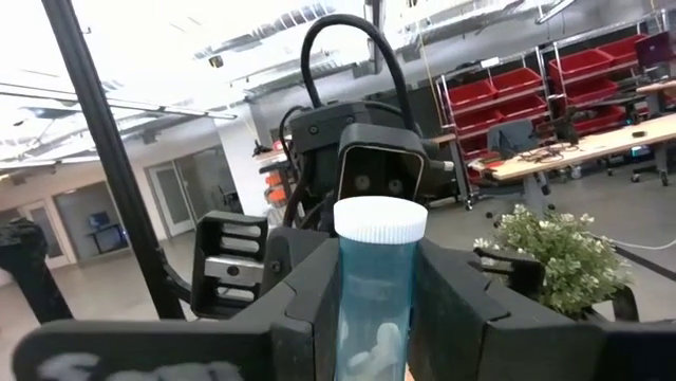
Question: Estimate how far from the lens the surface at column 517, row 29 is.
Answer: 444.5 cm.

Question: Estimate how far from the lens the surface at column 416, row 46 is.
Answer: 456.5 cm.

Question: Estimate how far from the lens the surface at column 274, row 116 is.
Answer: 517.4 cm.

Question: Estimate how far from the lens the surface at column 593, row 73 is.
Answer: 381.5 cm.

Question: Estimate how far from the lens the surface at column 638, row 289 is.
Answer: 191.2 cm.

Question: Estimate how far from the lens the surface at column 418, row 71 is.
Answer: 459.7 cm.

